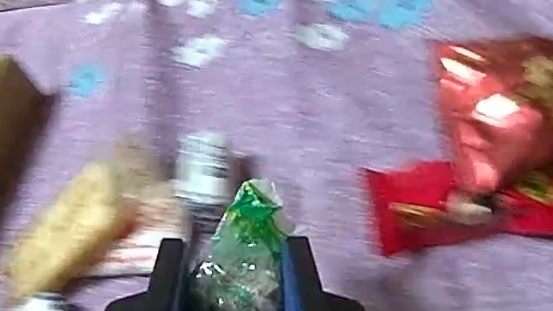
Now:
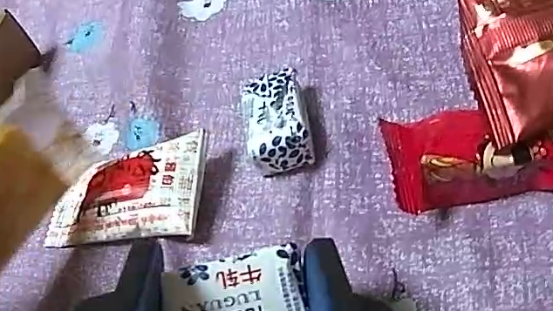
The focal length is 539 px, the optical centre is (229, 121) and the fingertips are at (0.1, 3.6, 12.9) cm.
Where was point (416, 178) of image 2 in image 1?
[392, 224]
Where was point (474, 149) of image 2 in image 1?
[446, 199]
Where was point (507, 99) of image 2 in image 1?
[477, 153]
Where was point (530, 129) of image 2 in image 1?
[499, 179]
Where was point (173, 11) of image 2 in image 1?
[168, 57]
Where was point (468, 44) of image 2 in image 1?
[442, 98]
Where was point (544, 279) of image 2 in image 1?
out of view
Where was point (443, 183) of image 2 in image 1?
[417, 228]
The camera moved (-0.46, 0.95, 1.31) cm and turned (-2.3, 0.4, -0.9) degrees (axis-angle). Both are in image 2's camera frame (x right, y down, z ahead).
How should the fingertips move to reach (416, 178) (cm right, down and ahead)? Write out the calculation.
Same point in image 1: (392, 224)
Lens distortion: small
With the camera's turn undone = (392, 224) rotated by (2.3, -0.4, 0.9) degrees = (385, 204)
Parallax in x = 385 - 416 = -31 px
Pixels from centre = 385 - 229 = 156 px
Depth = (focal length × move right - pixels from centre × move ahead) / parallax = (539 × (-0.46) - 156 × 1.31) / (-31) = (-247.94 - 204.36) / (-31) = -452.3 / (-31) = 14.6 cm
Right of the camera ≈ 5.3 cm
Down from the camera ≈ 1.6 cm
From the fingertips = (right, down, depth) - fingertips = (5.3, 1.6, 14.6) - (0.1, 3.6, 12.9) = (5.2, -2.0, 1.7) cm
Would the fingertips close on that exact spot? no
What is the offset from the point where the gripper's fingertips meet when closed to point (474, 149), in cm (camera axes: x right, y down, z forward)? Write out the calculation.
Same point in image 1: (446, 199)
Lens distortion: too large to triangulate
Depth ≈ 13.1 cm
Right of the camera ≈ 6.4 cm
Down from the camera ≈ 0.7 cm
From the fingertips = (right, down, depth) - fingertips = (6.4, 0.7, 13.1) - (0.1, 3.6, 12.9) = (6.3, -2.9, 0.2) cm
Would the fingertips close on that exact spot? no
